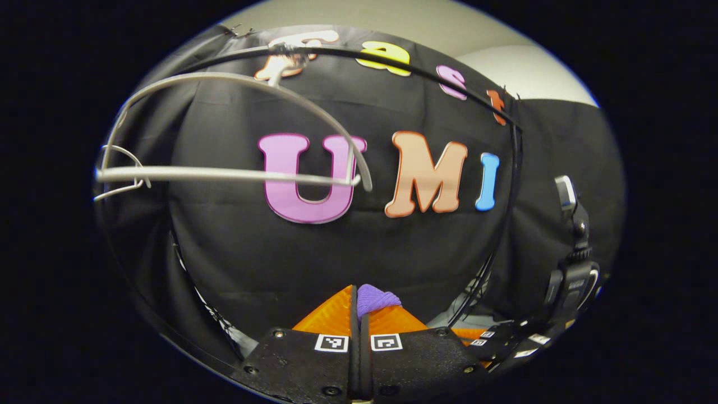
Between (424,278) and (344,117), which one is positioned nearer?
(344,117)

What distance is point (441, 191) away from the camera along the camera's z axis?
56.2cm

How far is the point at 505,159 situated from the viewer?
61.1 cm

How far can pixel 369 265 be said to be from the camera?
0.546 meters

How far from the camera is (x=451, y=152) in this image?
0.543 meters

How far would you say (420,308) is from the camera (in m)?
0.632

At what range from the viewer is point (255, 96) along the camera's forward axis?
38.4 cm

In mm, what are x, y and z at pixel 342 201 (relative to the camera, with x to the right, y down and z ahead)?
(-45, -11, 494)

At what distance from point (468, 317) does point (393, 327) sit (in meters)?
1.533

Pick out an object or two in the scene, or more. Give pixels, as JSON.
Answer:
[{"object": "dark rail", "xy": [418, 70]}, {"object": "purple garment", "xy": [374, 297]}, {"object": "white hanger", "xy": [235, 168]}]

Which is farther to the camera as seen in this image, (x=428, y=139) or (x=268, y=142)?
(x=428, y=139)

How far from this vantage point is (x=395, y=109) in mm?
487

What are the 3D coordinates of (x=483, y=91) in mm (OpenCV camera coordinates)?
(647, -670, 572)

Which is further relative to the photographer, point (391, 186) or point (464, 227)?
point (464, 227)

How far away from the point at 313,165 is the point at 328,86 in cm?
29.3

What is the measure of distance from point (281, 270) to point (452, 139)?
2.512ft

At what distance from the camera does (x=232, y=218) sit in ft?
1.385

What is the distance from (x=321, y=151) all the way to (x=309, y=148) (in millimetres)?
35
